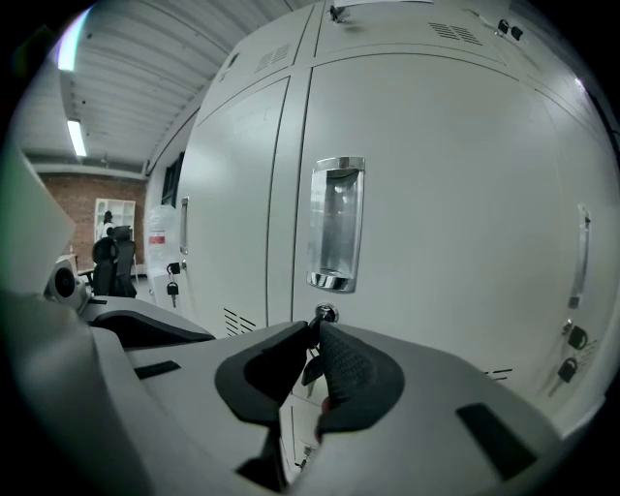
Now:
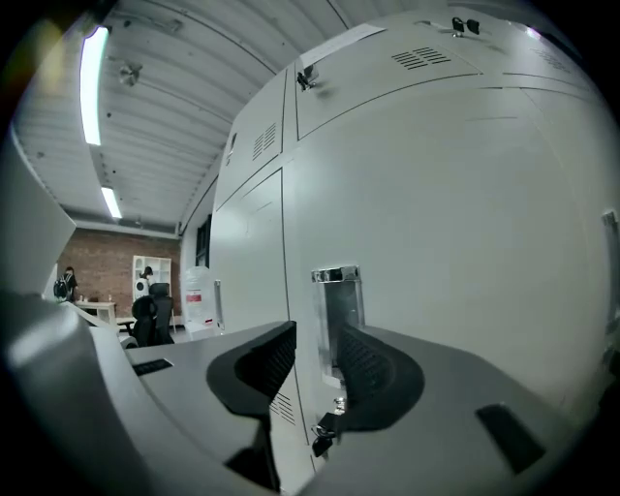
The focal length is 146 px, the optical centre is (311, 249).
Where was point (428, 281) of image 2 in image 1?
[431, 184]
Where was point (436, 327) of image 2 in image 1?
[435, 232]
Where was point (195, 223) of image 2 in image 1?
[164, 161]
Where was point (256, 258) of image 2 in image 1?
[239, 161]
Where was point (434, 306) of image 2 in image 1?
[435, 210]
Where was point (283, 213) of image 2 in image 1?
[281, 118]
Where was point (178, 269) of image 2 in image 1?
[142, 213]
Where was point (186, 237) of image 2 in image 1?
[153, 177]
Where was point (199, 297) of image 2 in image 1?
[162, 239]
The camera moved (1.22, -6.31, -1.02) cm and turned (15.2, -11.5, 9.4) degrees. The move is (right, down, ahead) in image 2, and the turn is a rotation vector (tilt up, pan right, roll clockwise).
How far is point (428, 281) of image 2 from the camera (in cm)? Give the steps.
Match in image 1: (431, 184)
Lens distortion: too large to triangulate
Depth ≈ 8.7 cm
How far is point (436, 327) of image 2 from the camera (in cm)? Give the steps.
Match in image 1: (435, 232)
Lens distortion: too large to triangulate
Depth ≈ 7.9 cm
